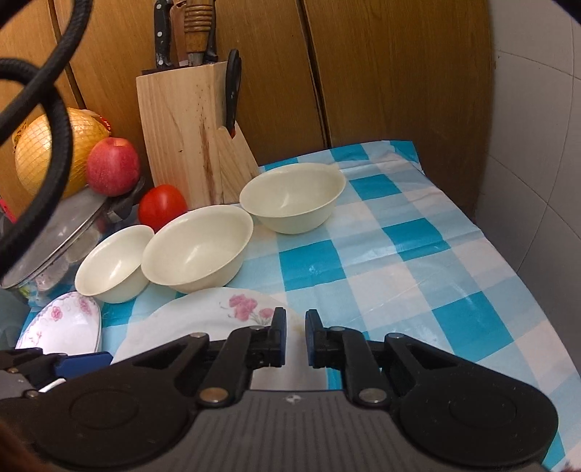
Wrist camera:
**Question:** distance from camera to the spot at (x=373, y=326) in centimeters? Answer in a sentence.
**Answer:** The distance from the camera to the spot at (x=373, y=326) is 19.8 centimetres.

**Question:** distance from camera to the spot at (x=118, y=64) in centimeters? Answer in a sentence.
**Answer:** The distance from the camera to the spot at (x=118, y=64) is 27.6 centimetres.

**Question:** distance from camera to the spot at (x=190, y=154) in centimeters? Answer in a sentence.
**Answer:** The distance from the camera to the spot at (x=190, y=154) is 32.8 centimetres.

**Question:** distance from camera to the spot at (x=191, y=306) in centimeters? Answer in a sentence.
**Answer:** The distance from the camera to the spot at (x=191, y=306) is 20.2 centimetres.

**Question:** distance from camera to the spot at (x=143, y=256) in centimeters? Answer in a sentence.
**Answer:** The distance from the camera to the spot at (x=143, y=256) is 24.2 centimetres.

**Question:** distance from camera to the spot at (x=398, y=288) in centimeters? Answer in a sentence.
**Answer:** The distance from the camera to the spot at (x=398, y=288) is 21.9 centimetres.

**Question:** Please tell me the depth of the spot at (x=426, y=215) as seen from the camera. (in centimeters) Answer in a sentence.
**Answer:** The depth at the spot at (x=426, y=215) is 28.2 centimetres.

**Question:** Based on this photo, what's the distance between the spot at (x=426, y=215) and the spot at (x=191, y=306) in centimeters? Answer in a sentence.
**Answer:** Going straight from the spot at (x=426, y=215) to the spot at (x=191, y=306) covers 26.1 centimetres.

